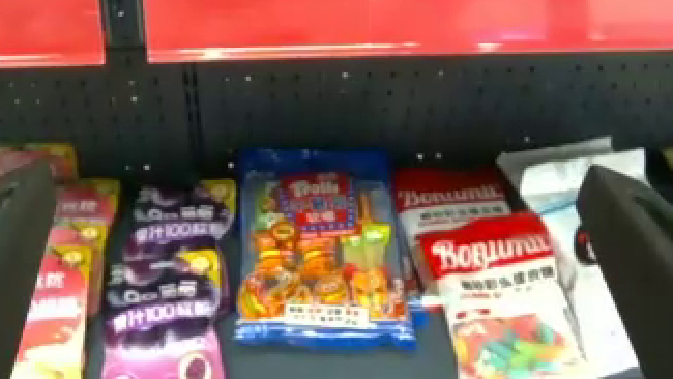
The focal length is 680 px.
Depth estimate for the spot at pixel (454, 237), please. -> 65.8 cm
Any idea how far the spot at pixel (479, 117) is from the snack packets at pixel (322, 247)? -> 24.7 cm
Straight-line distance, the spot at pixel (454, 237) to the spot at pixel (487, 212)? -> 5.9 cm
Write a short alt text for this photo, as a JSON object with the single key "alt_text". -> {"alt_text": "Colourful packets of sweets lined up on a dark store shelf, with dark gripper jaws at the left and right edges."}
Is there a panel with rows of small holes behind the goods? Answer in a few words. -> Yes, a dark perforated panel.
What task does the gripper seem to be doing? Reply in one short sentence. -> It seems to be reaching toward a shelf to pick up a packet.
